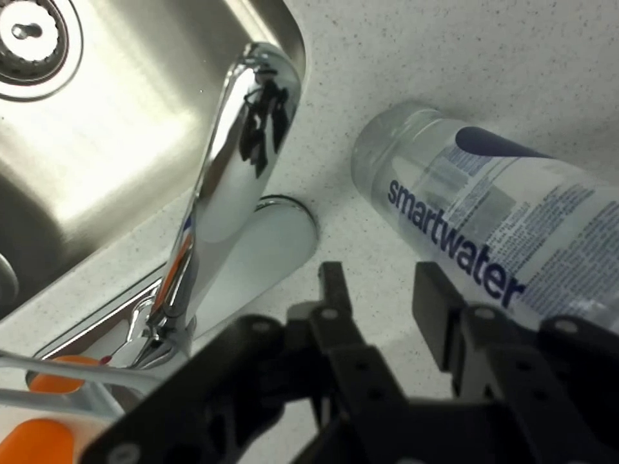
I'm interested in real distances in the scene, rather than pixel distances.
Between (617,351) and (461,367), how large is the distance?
36 mm

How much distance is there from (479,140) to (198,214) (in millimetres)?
144

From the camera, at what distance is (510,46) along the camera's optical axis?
309 mm

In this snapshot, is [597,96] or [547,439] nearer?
[547,439]

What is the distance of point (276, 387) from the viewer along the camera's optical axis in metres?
0.119

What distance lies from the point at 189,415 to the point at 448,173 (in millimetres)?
181

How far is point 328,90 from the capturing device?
30.4 centimetres

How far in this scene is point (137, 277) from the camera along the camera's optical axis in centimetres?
34.1

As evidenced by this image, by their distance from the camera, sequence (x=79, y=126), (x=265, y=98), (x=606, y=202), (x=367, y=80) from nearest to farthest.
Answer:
(x=265, y=98) → (x=606, y=202) → (x=367, y=80) → (x=79, y=126)

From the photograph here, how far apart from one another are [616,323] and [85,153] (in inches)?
17.47

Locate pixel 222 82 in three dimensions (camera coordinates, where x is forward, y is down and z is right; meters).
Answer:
(0.430, -0.137, -0.080)

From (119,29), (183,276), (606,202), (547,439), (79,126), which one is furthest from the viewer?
(79,126)

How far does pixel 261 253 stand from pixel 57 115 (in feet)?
0.827

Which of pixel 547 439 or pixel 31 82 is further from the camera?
pixel 31 82

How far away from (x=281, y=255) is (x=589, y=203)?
0.689ft

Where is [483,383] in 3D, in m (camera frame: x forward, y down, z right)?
(0.107, 0.034, 0.039)

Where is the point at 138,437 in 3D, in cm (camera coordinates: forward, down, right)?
(8.4, 3.7, -3.1)

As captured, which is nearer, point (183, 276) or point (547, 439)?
point (547, 439)

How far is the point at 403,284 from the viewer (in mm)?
378

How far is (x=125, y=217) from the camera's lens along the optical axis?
0.457 metres

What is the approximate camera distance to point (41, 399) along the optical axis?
8.89 inches

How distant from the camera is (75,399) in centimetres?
24.6

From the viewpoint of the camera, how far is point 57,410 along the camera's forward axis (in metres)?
0.236
